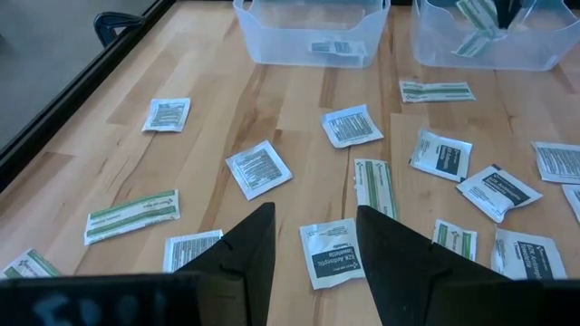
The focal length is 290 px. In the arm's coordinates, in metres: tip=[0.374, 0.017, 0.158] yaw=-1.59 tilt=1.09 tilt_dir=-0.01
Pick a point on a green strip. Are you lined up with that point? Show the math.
Green strip: at (105, 212)
Spot straight below the gripper: (314, 324)
Offset right in the picture ≈ -0.200 m
Offset up in the picture ≈ 0.101 m
Picture right, in the arm's axes = (cos(yaw), sin(yaw)) = (cos(-1.59), sin(-1.59)) = (-0.019, -1.000)
Picture up, in the arm's axes = (-sin(yaw), cos(yaw)) = (1.000, -0.019)
Move = offset right × picture right + offset up × picture up = -0.200 × (-0.019, -1.000) + 0.101 × (1.000, -0.019) = (0.105, 0.198) m
New position = tip + move = (0.374, 0.017) + (0.105, 0.198) = (0.479, 0.215) m
Length of the move = √(0.105² + 0.198²) = 0.224 m
Lined up (within 0.02 m)? 0.224 ≥ 0.02, so no
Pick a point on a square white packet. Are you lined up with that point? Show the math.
Square white packet: at (329, 238)
Spot straight below the gripper: (314, 324)
Offset right in the picture ≈ 0.017 m
Offset up in the picture ≈ 0.067 m
Picture right, in the arm's axes = (cos(yaw), sin(yaw)) = (cos(-1.59), sin(-1.59)) = (-0.019, -1.000)
Picture up, in the arm's axes = (-sin(yaw), cos(yaw)) = (1.000, -0.019)
Move = offset right × picture right + offset up × picture up = 0.017 × (-0.019, -1.000) + 0.067 × (1.000, -0.019) = (0.067, -0.018) m
New position = tip + move = (0.374, 0.017) + (0.067, -0.018) = (0.441, -0.001) m
Length of the move = √(0.067² + (-0.018)²) = 0.069 m
Lined up (within 0.02 m)? 0.069 ≥ 0.02, so no
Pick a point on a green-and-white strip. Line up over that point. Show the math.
Green-and-white strip: at (151, 209)
Spot straight below the gripper: (314, 324)
Offset right in the picture ≈ -0.153 m
Offset up in the picture ≈ 0.102 m
Picture right, in the arm's axes = (cos(yaw), sin(yaw)) = (cos(-1.59), sin(-1.59)) = (-0.019, -1.000)
Picture up, in the arm's axes = (-sin(yaw), cos(yaw)) = (1.000, -0.019)
Move = offset right × picture right + offset up × picture up = -0.153 × (-0.019, -1.000) + 0.102 × (1.000, -0.019) = (0.105, 0.151) m
New position = tip + move = (0.374, 0.017) + (0.105, 0.151) = (0.479, 0.168) m
Length of the move = √(0.105² + 0.151²) = 0.184 m
Lined up before moving (within 0.02 m)? 0.184 ≥ 0.02, so no
